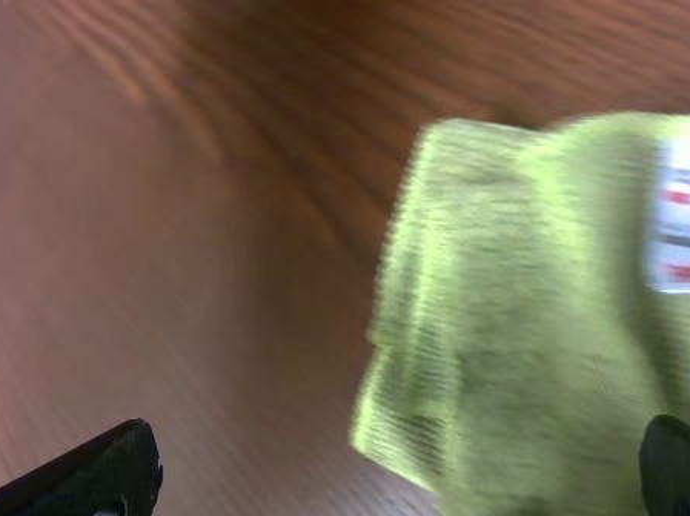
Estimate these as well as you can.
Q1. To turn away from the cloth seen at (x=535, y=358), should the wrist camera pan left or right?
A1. left

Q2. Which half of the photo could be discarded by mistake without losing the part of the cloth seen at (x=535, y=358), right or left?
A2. left

